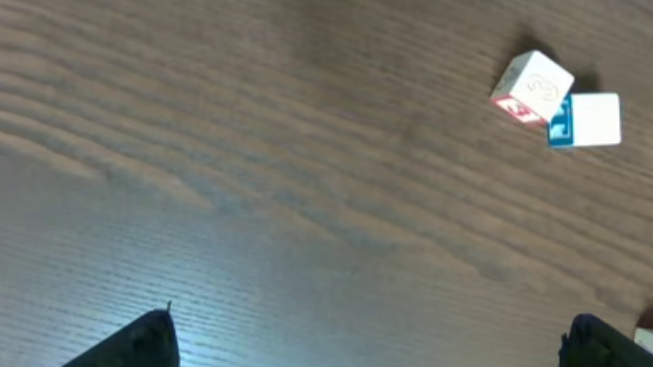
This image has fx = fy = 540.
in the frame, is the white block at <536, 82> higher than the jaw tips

Yes.

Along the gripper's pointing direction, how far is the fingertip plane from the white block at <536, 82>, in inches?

8.7 inches forward.

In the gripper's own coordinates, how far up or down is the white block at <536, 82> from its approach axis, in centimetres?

Go 2.9 centimetres down.

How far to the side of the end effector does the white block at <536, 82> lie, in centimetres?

I'd say 9.4 centimetres right.

